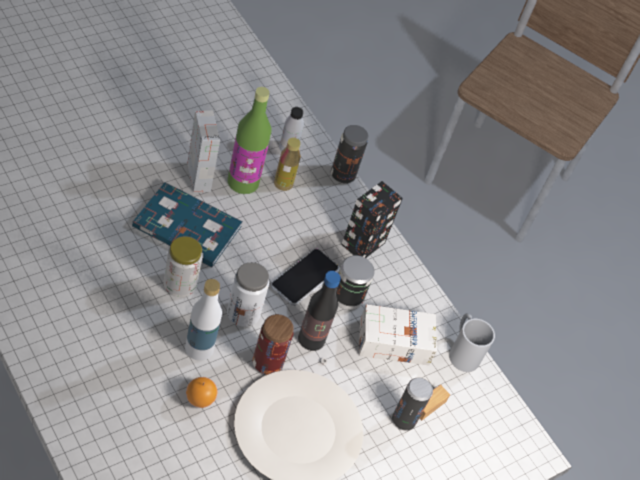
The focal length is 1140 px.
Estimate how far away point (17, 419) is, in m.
3.198
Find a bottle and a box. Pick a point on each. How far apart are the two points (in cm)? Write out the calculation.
Bottle: pixel (250, 146), depth ≈ 252.7 cm
Box: pixel (397, 335), depth ≈ 242.0 cm
Offset across the image ≈ 52.0 cm
Depth offset = 252.7 − 242.0 = 10.7 cm
Distance = √(offset across the image² + depth offset²) = √(52.0² + 10.7²) = 53.1 cm
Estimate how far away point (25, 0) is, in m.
2.908
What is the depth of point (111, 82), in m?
2.792
